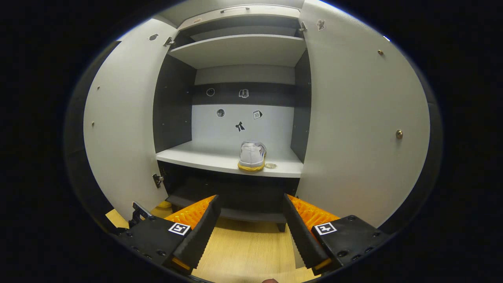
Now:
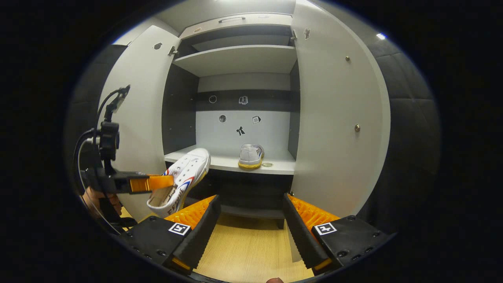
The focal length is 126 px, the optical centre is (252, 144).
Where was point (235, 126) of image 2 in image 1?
[234, 121]
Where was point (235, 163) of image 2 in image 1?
[235, 164]
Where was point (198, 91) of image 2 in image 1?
[195, 84]
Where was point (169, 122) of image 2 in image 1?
[162, 116]
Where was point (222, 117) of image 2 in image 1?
[220, 111]
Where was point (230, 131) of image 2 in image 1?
[228, 127]
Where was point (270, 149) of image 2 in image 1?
[272, 147]
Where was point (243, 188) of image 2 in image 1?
[241, 188]
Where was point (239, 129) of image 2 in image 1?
[239, 124]
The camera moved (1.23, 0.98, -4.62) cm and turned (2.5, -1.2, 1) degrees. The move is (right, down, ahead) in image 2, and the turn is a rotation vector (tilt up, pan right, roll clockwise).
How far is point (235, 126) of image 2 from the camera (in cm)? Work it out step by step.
Same point in image 1: (234, 121)
Lens distortion: small
Corrected for the turn = (234, 121) rotated by (-2.5, 1.2, -1) degrees = (236, 127)
Shift in x = 236 - 235 = 1 px, too small to triangulate
Depth by eye ≈ 61.2 cm
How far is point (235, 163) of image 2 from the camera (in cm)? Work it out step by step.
Same point in image 1: (235, 164)
Lens distortion: small
Corrected for the turn = (235, 164) rotated by (-2.5, 1.2, -1) degrees = (238, 170)
Shift in y = 170 - 163 = 7 px, too small to triangulate
Depth by eye ≈ 40.2 cm
